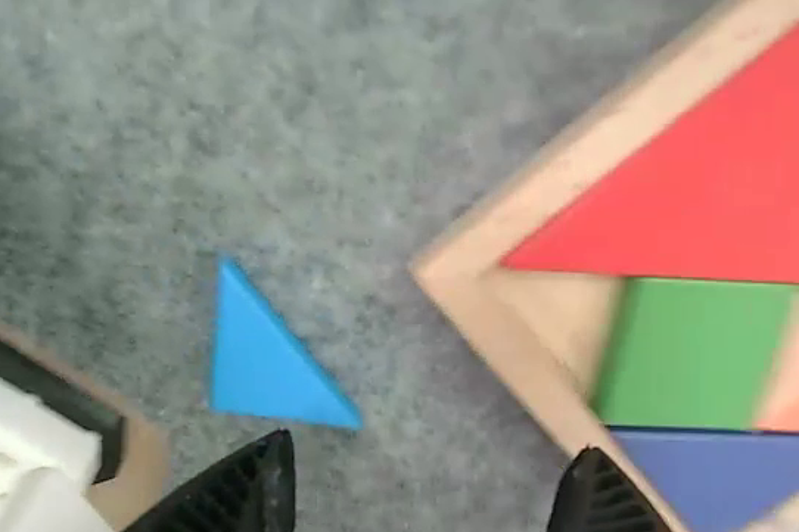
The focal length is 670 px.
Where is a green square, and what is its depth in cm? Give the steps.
Location: (692, 344)
Edge pixels: (608, 350), (774, 357)
Size in the image = sqrt((774 - 608)^2 + (357 - 350)^2) = 166 px
Physical size: about 3.7 cm
Distance from the camera = focal length * physical size / size in the image = 670 * 3.7 / 166 = 14.9 cm
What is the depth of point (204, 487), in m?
0.108
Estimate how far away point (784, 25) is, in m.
0.118
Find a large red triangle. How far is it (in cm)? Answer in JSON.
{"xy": [702, 207], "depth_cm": 13.2}
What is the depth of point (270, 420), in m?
0.166
